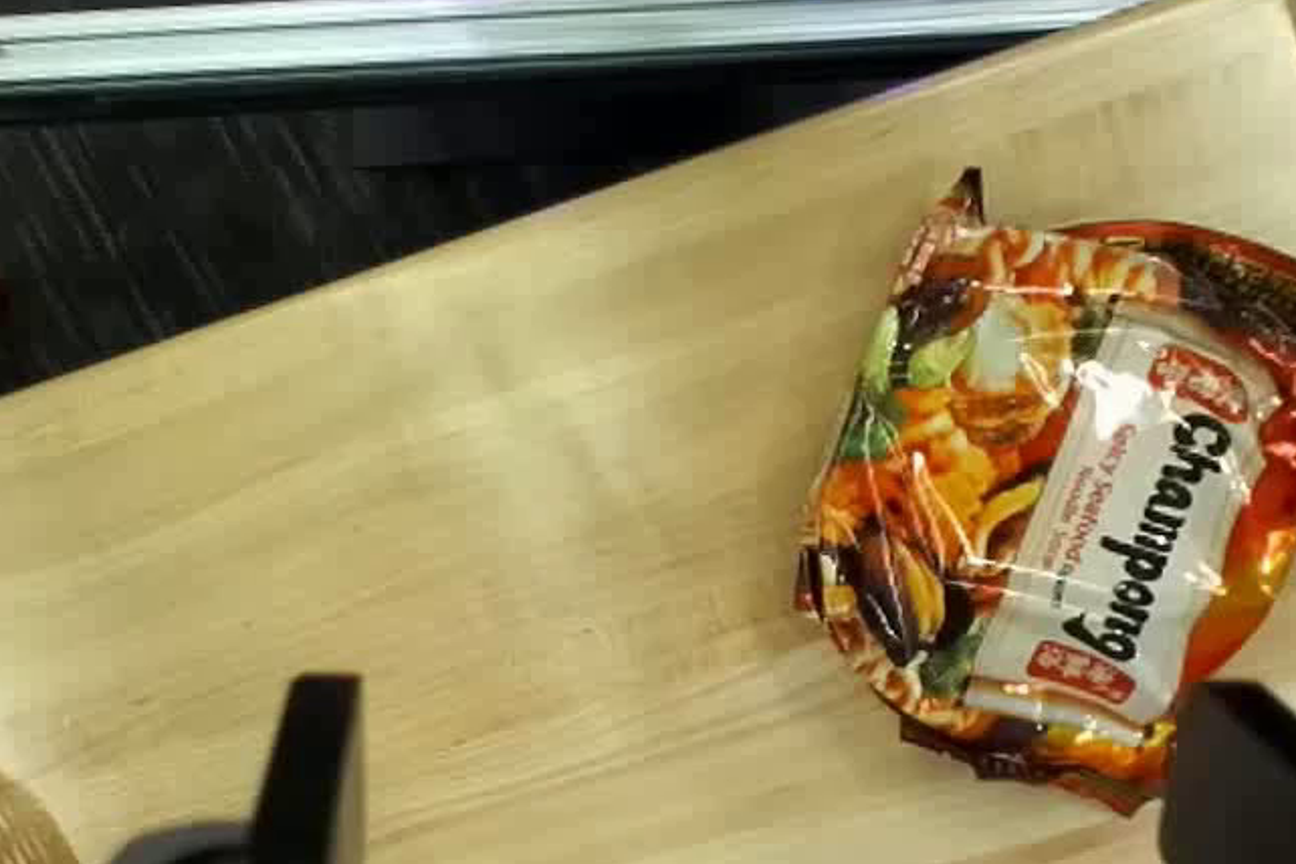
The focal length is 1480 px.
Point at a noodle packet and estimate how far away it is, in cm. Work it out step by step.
Pixel: (1105, 370)
Edges: (963, 759), (1165, 225)
Size in pixels = √((1165 - 963)² + (759 - 225)²) = 571 px
Physical size ≈ 16.1 cm
Distance = focal length × physical size / size in pixels = 1480 × 16.1 / 571 = 41.7 cm
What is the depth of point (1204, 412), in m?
0.41
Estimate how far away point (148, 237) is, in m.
1.42
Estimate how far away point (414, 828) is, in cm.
49.1
